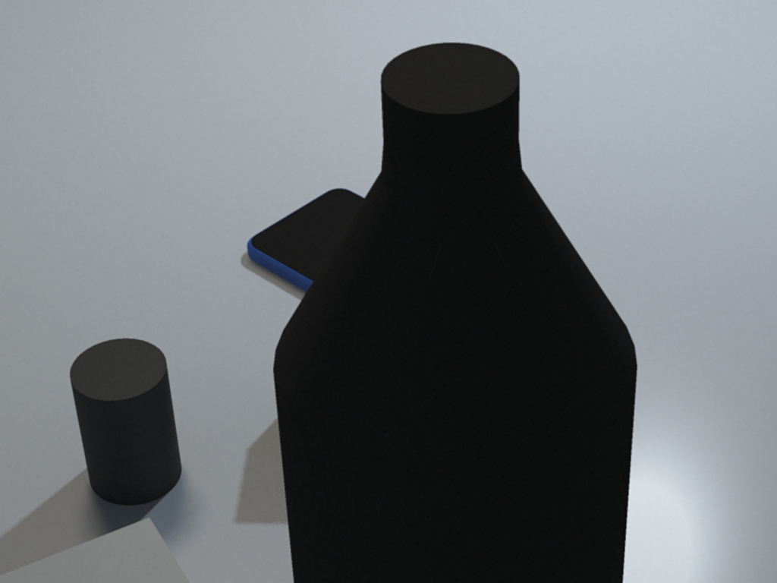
i need the depth for the cylinder seen at (127, 420)
Answer in centimetres.
I'd estimate 70 cm.

Tell me the distance between the camera and the point at (366, 335). Answer in centimetres.
The camera is 40 cm from the point at (366, 335).

How much is the distance from the point at (640, 439) to the cylinder seen at (127, 420)? Answer in centimetres.
About 21 cm.

closest to cam between the point at (498, 385) and the point at (640, 439)?
That's the point at (498, 385).

So how far away from us is the point at (615, 438) in this picture? Answer in centimetres.
Approximately 41 cm.

Determine whether the point at (553, 530) is located at a distance greater than 20 cm from the camera. True or false?
true

Which is nearest the camera out of the point at (245, 417) and the point at (515, 348)?
I'd say the point at (515, 348).

